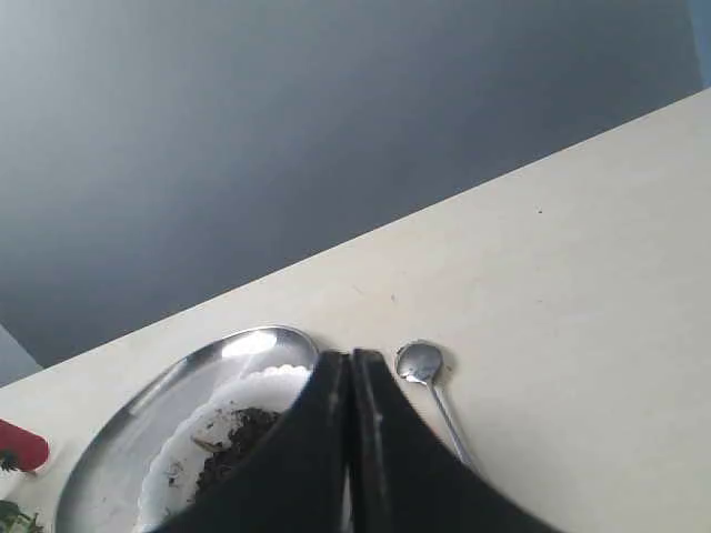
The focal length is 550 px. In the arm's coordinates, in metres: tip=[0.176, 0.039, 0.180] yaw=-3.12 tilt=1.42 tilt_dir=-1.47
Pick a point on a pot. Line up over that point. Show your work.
Pot: at (222, 438)
Spot straight below the gripper: below the picture
Error right in the picture ≈ -0.173 m
Error up in the picture ≈ 0.171 m
Picture right, in the arm's axes = (cos(yaw), sin(yaw)) = (cos(-3.12), sin(-3.12)) = (-1.000, -0.022)
Picture up, in the arm's axes = (-sin(yaw), cos(yaw)) = (0.022, -1.000)
Move = error right * picture right + error up * picture up = -0.173 * (-1.000, -0.022) + 0.171 * (0.022, -1.000) = (0.177, -0.167) m
New position = tip + move = (0.176, 0.039) + (0.177, -0.167) = (0.353, -0.128) m
Length of the move = sqrt(0.177^2 + (-0.167)^2) = 0.243 m
Lined up to begin with (within 0.02 m)? 0.243 >= 0.02, so no
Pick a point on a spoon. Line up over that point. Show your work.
Spoon: at (428, 378)
Spot straight below the gripper: below the picture
Error right in the picture ≈ -0.040 m
Error up in the picture ≈ 0.225 m
Picture right, in the arm's axes = (cos(yaw), sin(yaw)) = (cos(-3.12), sin(-3.12)) = (-1.000, -0.022)
Picture up, in the arm's axes = (-sin(yaw), cos(yaw)) = (0.022, -1.000)
Move = error right * picture right + error up * picture up = -0.040 * (-1.000, -0.022) + 0.225 * (0.022, -1.000) = (0.045, -0.224) m
New position = tip + move = (0.176, 0.039) + (0.045, -0.224) = (0.221, -0.185) m
Length of the move = sqrt(0.045^2 + (-0.224)^2) = 0.228 m
Lined up to begin with (within 0.02 m)? 0.228 >= 0.02, so no
